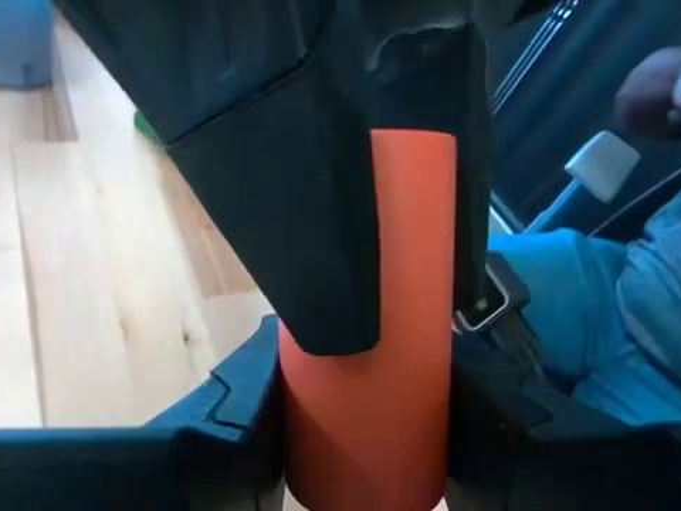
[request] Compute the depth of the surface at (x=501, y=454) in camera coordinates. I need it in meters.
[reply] Depth: 0.063 meters.
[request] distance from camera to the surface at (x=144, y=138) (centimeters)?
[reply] About 35.2 centimeters from the camera.
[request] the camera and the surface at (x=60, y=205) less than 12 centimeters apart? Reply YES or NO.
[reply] NO
